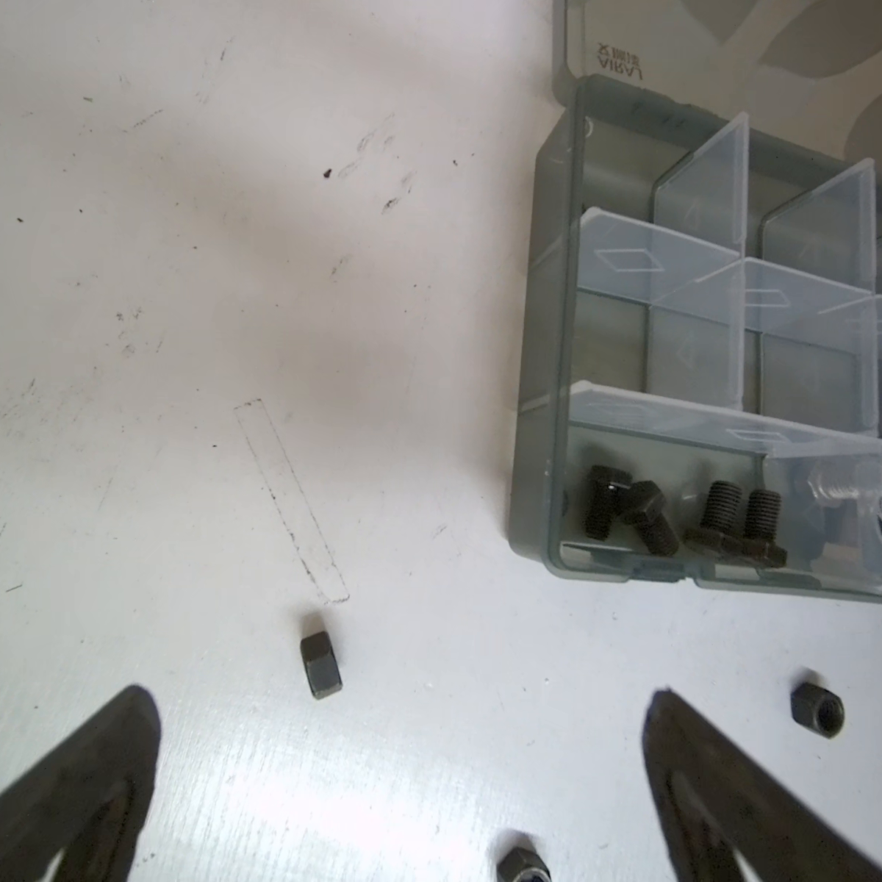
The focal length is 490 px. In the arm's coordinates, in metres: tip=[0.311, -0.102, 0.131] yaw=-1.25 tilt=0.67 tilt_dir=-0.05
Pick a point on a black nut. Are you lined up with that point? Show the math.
Black nut: pixel (321, 667)
Spot straight below the gripper: (324, 609)
Offset right in the image ≈ -0.003 m
Offset up in the image ≈ -0.018 m
Image right, in the arm's axes = (cos(yaw), sin(yaw)) = (cos(-1.25), sin(-1.25)) = (0.315, -0.949)
Image up, in the arm's axes = (-sin(yaw), cos(yaw)) = (0.949, 0.315)
Move = offset right · image right + offset up · image up = -0.003 · (0.315, -0.949) + (-0.018) · (0.949, 0.315) = (-0.018, -0.003) m
New position = tip + move = (0.311, -0.102) + (-0.018, -0.003) = (0.293, -0.105) m
Distance to move = √((-0.018)² + (-0.003)²) = 0.018 m
Lined up (within 0.02 m)? 0.018 < 0.02, so yes
